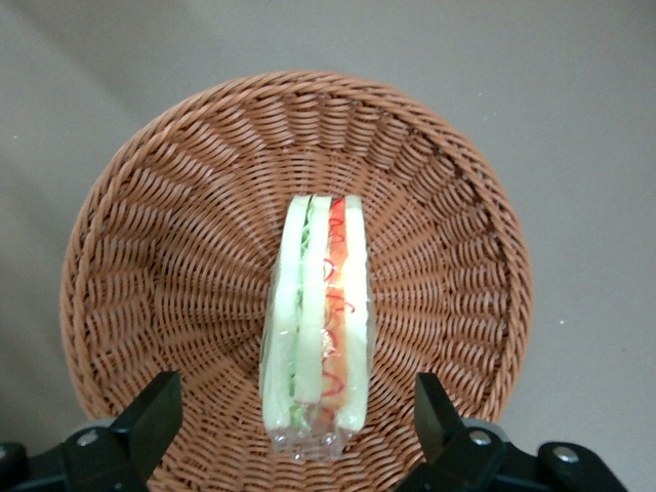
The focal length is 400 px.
- How far is the basket at (x=154, y=247) from me, looking through this camera? (in mm) Format: JSON
- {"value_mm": 277}
- How far off is the sandwich at (x=315, y=323) from whoever took this picture? (in mm) Format: JSON
- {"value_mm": 204}
- How far does the surface at (x=100, y=19) lie from the point of view of this shot? (in mm) Format: JSON
- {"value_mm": 274}
- What's the depth of the surface at (x=53, y=257) in this frame? (in mm) Format: JSON
- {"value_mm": 282}
- Which of the two, the surface at (x=554, y=90) or the surface at (x=62, y=458), is further from the camera? Format: JSON
- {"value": "surface at (x=554, y=90)"}
